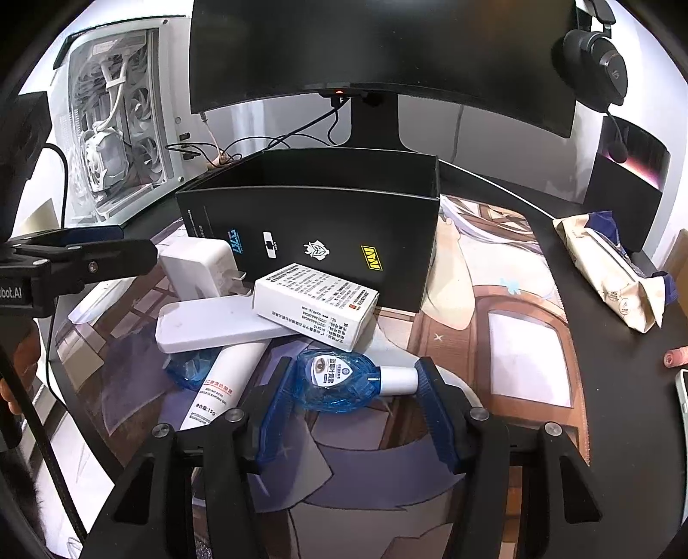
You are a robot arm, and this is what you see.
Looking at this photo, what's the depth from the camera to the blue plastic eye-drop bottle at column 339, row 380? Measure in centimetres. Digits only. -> 10.7
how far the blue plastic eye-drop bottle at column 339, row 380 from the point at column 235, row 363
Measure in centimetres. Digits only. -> 5.1
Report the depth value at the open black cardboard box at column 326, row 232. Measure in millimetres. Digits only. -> 138
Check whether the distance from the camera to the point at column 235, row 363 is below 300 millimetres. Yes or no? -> Yes.
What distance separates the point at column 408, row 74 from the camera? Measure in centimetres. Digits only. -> 22.8
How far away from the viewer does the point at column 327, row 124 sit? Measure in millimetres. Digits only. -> 467
